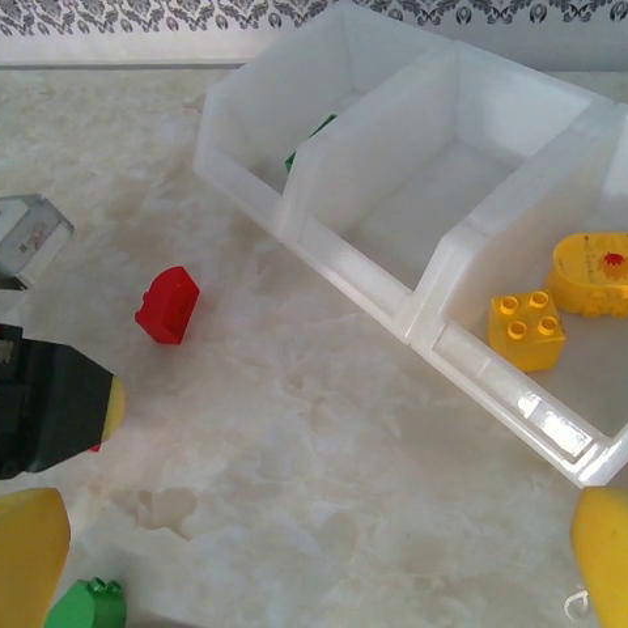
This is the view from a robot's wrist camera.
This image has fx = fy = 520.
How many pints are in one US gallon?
8 pints
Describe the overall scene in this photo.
A row of white plastic bins sits on a pale marbled surface, with yellow and green toy bricks in some of them. More red and green bricks lie outside the bins. Yellow gripper tips and a black device with a yellow tip show at the edges.
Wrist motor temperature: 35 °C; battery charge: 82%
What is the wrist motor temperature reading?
35 °C
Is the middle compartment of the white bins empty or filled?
It looks empty
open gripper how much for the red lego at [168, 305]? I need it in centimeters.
approximately 3.8 cm
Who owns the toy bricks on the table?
The photo can't show who owns them.
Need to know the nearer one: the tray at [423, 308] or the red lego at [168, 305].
the tray
